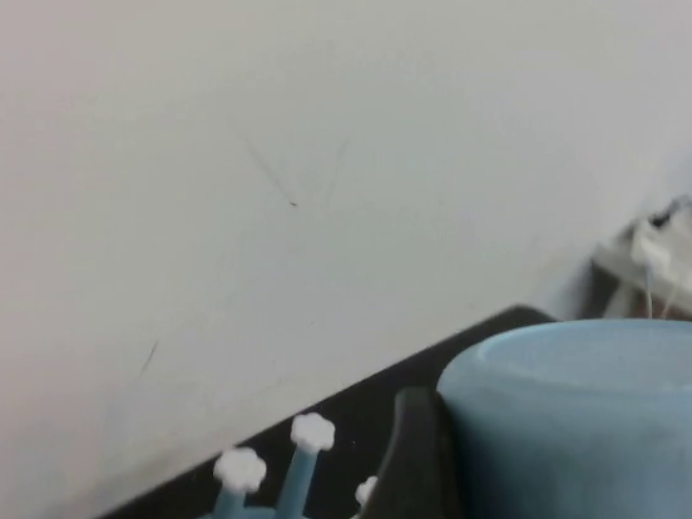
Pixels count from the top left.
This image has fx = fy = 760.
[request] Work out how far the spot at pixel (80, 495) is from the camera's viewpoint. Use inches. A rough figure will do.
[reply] 23 in
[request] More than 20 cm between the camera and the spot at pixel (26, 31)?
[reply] Yes
